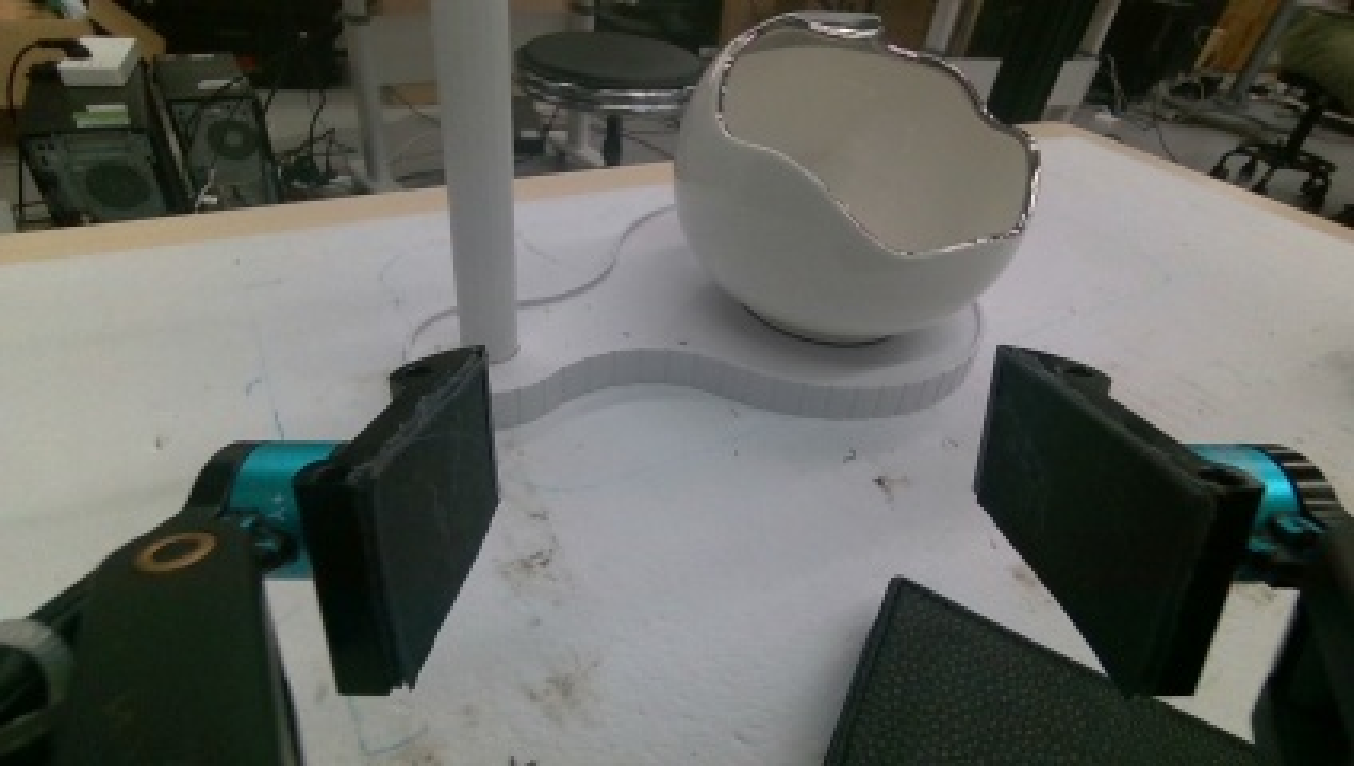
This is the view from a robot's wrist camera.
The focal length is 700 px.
| the white bowl physical width | 123 mm. |
| camera depth of the white bowl | 312 mm. |
